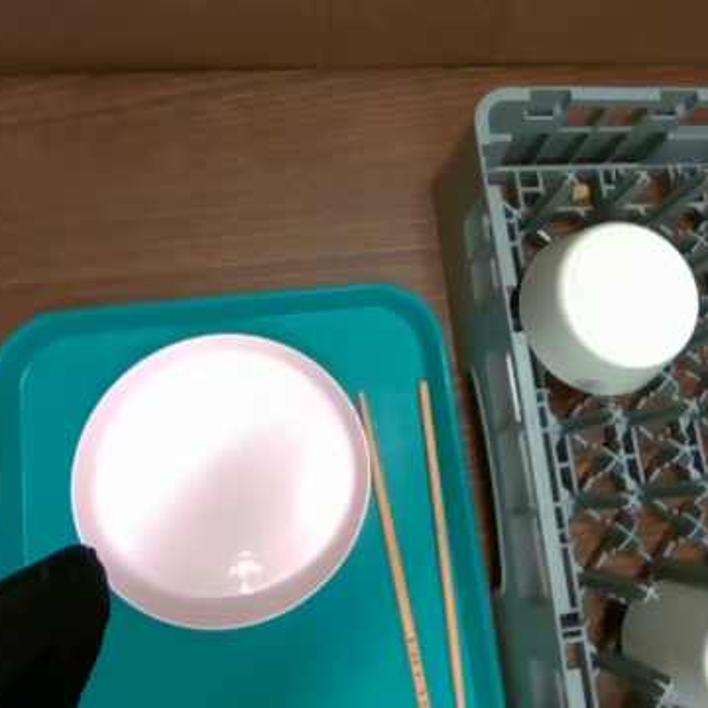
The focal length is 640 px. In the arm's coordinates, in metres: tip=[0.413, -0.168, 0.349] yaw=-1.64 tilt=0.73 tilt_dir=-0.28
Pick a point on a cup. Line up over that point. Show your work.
Cup: pixel (610, 294)
Spot straight below the gripper: (311, 533)
Error right in the image ≈ 0.174 m
Error up in the image ≈ 0.149 m
Image right, in the arm's axes = (cos(yaw), sin(yaw)) = (cos(-1.64), sin(-1.64)) = (-0.069, -0.998)
Image up, in the arm's axes = (-sin(yaw), cos(yaw)) = (0.998, -0.069)
Move = error right · image right + error up · image up = 0.174 · (-0.069, -0.998) + 0.149 · (0.998, -0.069) = (0.137, -0.184) m
Goal = tip + move = (0.413, -0.168) + (0.137, -0.184) = (0.550, -0.352) m
Distance to move = √(0.137² + (-0.184)²) = 0.229 m
Already lined up (within 0.02 m)? 0.229 ≥ 0.02, so no
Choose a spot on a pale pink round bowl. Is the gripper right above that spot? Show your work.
Pale pink round bowl: pixel (221, 480)
Spot straight below the gripper: (311, 533)
Error right in the image ≈ -0.060 m
Error up in the image ≈ 0.034 m
Image right, in the arm's axes = (cos(yaw), sin(yaw)) = (cos(-1.64), sin(-1.64)) = (-0.069, -0.998)
Image up, in the arm's axes = (-sin(yaw), cos(yaw)) = (0.998, -0.069)
Move = error right · image right + error up · image up = -0.060 · (-0.069, -0.998) + 0.034 · (0.998, -0.069) = (0.038, 0.058) m
Goal = tip + move = (0.413, -0.168) + (0.038, 0.058) = (0.451, -0.110) m
Distance to move = √(0.038² + 0.058²) = 0.069 m
Lined up (within 0.02 m)? 0.069 ≥ 0.02, so no
